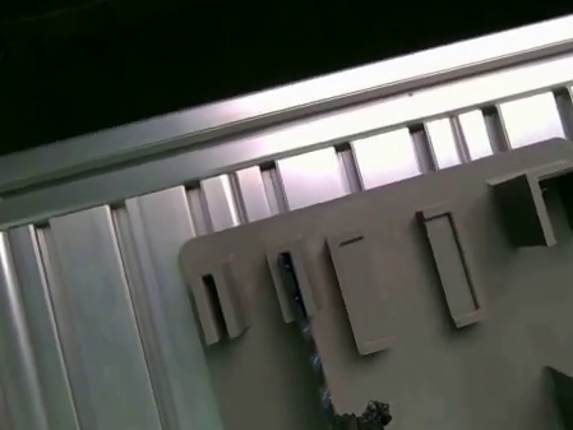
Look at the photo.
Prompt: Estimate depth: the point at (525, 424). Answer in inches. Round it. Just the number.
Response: 9

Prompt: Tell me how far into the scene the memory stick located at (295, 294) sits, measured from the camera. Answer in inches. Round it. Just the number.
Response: 9

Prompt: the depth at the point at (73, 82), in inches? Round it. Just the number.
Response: 37

